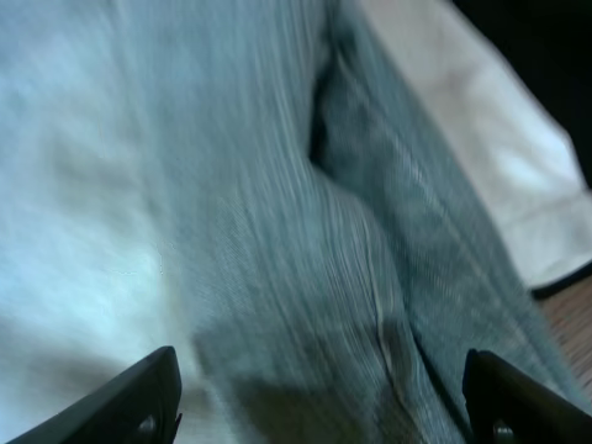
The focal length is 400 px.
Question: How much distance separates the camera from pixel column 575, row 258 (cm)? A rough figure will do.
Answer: 14

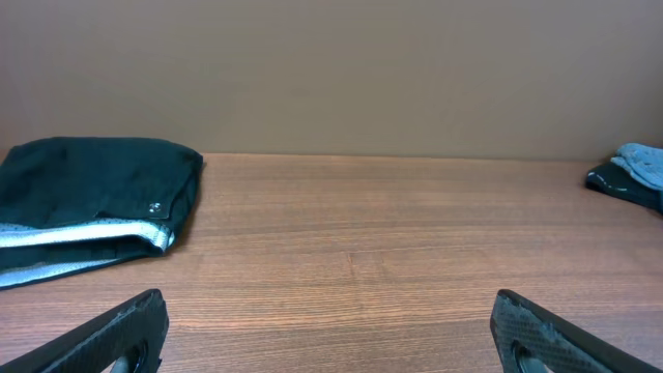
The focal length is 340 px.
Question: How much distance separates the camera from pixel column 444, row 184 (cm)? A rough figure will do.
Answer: 57

